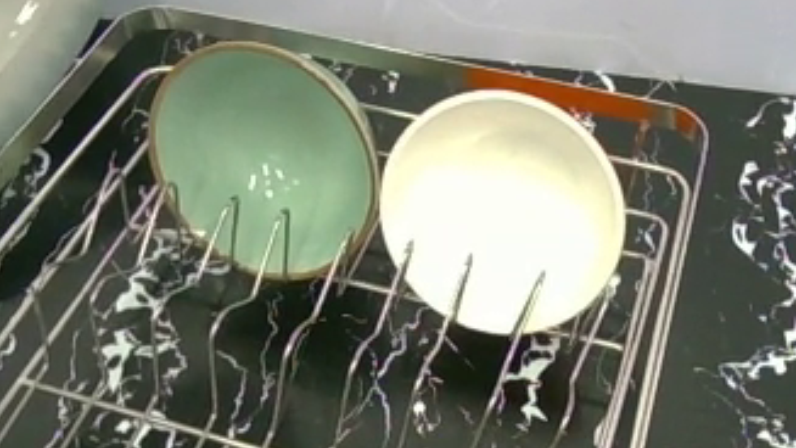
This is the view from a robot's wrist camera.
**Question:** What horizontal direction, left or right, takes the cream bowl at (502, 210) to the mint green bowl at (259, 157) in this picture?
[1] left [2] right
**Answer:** 1

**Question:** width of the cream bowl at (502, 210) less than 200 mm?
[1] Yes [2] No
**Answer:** 1

